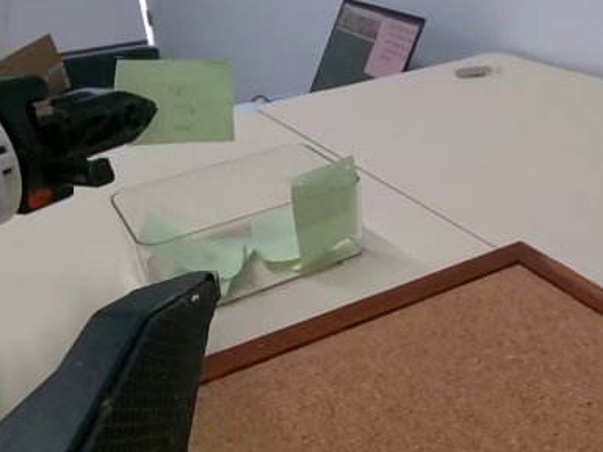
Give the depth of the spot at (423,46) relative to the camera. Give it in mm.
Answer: roughly 988 millimetres
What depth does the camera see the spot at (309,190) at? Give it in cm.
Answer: roughly 38.6 centimetres
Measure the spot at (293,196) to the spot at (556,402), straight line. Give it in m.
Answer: roughly 0.193 metres
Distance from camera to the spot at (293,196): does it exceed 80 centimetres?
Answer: no
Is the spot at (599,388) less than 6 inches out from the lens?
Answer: no
